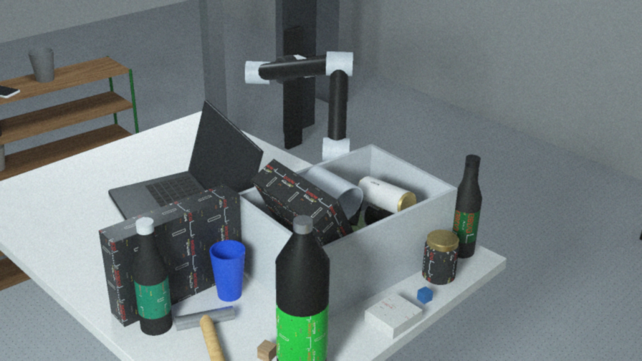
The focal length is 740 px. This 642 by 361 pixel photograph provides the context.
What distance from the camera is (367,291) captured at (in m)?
1.457

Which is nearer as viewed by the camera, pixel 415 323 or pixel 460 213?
pixel 415 323

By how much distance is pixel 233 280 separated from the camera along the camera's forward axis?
1423mm

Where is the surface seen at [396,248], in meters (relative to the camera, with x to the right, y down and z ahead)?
(0.151, 0.136, 1.464)

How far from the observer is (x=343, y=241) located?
4.418 ft

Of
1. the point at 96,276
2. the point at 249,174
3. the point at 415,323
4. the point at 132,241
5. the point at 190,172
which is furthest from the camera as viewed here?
the point at 190,172

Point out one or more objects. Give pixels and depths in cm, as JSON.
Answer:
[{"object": "cup", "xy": [228, 268], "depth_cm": 140.3}, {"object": "box", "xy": [177, 244], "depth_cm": 138.6}, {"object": "bottle", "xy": [302, 296], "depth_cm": 115.8}, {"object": "jar", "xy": [441, 257], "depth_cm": 147.1}]

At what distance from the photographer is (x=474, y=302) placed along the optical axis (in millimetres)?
2884

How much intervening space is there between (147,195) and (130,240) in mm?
484

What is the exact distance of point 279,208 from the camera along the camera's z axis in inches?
56.75

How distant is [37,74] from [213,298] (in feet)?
5.440

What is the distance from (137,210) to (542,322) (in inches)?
67.81

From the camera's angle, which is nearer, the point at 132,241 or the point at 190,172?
the point at 132,241

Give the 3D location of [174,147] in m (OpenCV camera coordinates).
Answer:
(-0.405, -0.090, 2.030)

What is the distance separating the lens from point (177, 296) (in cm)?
143.9

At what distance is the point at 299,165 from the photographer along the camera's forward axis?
1.953m

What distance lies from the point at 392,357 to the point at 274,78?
1237 millimetres

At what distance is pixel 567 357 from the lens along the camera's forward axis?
8.602ft
